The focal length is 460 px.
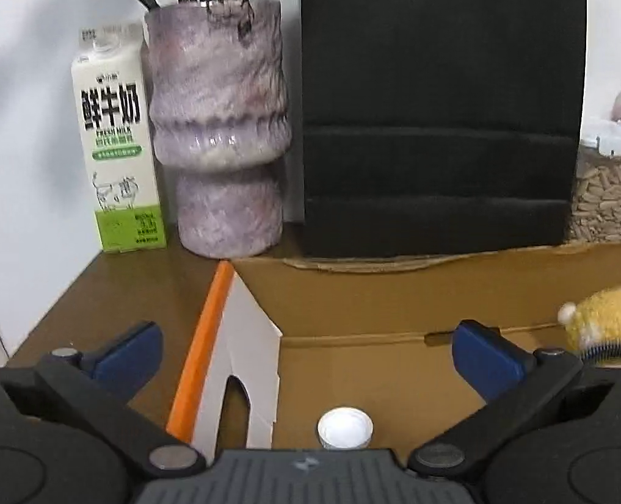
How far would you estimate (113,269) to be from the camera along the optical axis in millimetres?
433

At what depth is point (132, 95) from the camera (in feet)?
1.298

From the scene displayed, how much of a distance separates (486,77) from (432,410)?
27.3cm

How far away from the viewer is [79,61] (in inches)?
14.73

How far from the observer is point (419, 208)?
16.01 inches

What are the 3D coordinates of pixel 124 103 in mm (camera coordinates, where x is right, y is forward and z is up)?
(-180, 397, 140)

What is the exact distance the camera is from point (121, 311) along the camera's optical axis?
1.217 feet

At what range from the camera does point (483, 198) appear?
0.400 metres

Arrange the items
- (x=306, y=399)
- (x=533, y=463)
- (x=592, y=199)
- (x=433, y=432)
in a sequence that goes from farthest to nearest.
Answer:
(x=592, y=199) → (x=306, y=399) → (x=433, y=432) → (x=533, y=463)

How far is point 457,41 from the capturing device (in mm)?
341

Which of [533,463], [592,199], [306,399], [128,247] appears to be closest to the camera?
[533,463]

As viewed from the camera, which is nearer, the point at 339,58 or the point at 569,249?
the point at 569,249

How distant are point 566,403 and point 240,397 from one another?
179 millimetres

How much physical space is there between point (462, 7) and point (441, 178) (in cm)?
15.4

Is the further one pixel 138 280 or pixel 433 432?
pixel 138 280

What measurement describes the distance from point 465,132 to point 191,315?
11.10 inches

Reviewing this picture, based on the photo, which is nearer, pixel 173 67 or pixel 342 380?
pixel 342 380

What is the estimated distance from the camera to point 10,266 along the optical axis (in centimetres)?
62.1

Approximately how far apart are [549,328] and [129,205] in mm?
407

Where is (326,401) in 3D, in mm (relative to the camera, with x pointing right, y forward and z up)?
(10, 274, -94)

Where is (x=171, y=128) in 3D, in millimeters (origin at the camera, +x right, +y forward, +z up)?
(-122, 379, 107)

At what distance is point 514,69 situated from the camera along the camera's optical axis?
343mm

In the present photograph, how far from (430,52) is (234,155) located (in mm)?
190
